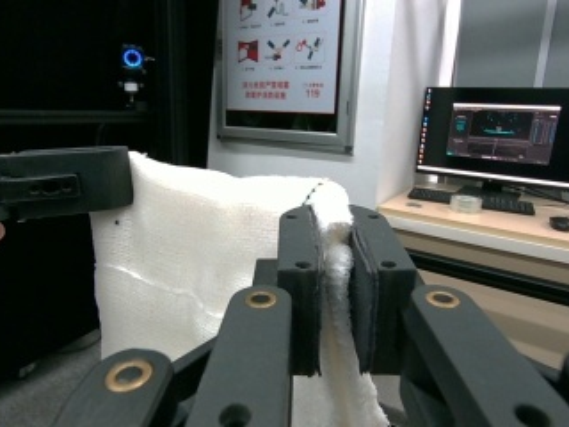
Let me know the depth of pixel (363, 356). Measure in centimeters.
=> Close to 8.2 centimeters.
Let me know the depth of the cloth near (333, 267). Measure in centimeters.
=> Close to 9.4 centimeters.
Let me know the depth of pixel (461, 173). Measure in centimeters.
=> Close to 156.2 centimeters.
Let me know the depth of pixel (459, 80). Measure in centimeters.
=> Close to 170.4 centimeters.
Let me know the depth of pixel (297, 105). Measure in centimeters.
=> Close to 144.5 centimeters.
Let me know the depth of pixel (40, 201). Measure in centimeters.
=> Close to 14.5 centimeters.
